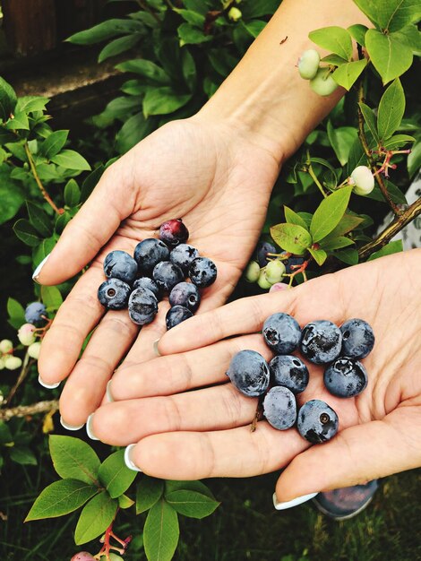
the ripe blueberry at x=249, y=373_width	1.8 cm
